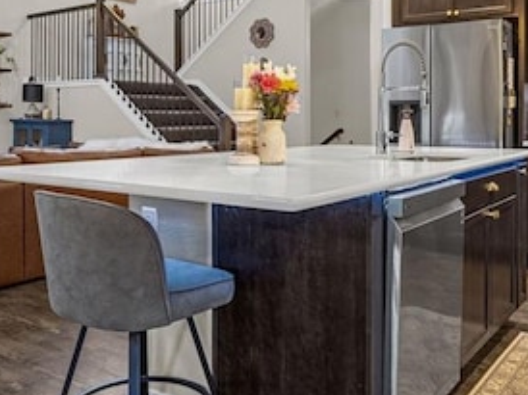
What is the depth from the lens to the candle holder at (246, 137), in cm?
231.2
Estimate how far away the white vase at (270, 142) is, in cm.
232.0
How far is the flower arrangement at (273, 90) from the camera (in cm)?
226.4
